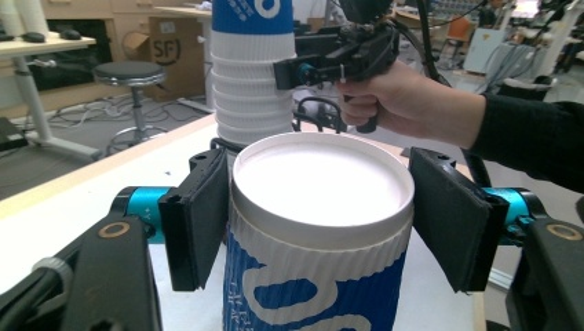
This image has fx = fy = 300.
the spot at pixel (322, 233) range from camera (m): 0.075
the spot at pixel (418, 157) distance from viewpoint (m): 0.100
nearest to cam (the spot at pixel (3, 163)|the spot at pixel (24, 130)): spot at pixel (3, 163)
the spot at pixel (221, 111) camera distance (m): 0.278
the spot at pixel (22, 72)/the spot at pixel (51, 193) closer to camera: spot at pixel (51, 193)
